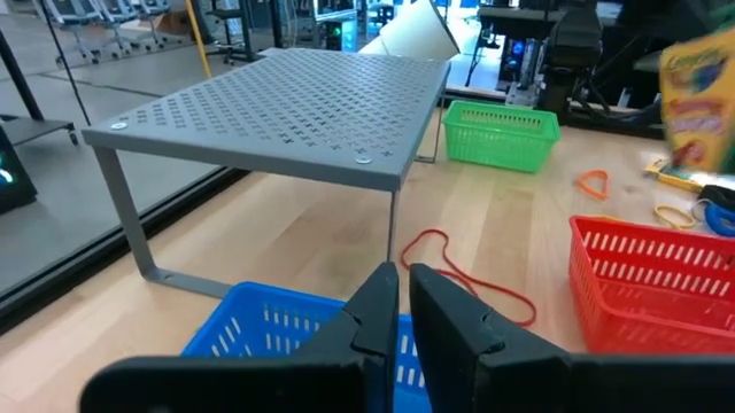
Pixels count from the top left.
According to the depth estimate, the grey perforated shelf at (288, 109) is 28.4cm from the camera.
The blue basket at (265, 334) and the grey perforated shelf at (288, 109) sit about 16.4cm from each other.
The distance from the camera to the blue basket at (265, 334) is 24.3cm.
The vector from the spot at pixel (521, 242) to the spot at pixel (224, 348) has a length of 29.0cm.
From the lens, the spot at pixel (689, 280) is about 30.2cm away.
